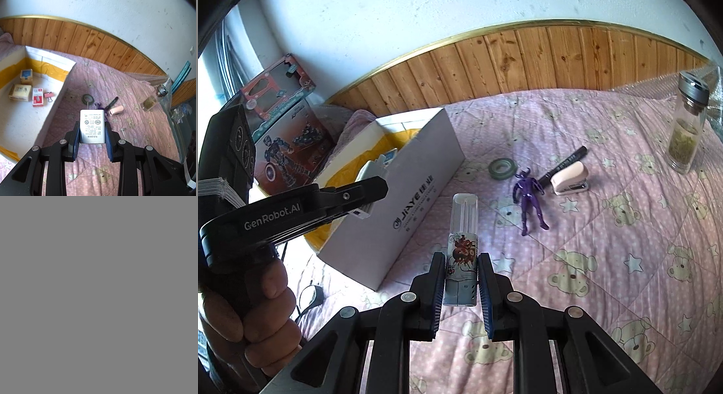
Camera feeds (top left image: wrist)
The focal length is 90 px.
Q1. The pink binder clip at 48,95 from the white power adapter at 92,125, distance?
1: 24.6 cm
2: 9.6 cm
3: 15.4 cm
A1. 1

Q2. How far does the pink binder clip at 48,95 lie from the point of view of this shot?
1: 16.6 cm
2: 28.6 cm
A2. 2

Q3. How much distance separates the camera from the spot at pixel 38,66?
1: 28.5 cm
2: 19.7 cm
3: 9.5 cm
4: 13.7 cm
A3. 1

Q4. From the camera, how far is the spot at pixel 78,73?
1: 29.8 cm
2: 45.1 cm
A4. 2

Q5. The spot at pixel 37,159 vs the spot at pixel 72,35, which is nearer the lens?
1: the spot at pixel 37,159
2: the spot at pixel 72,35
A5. 1

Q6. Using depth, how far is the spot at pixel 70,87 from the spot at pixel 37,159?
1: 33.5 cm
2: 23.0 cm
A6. 1

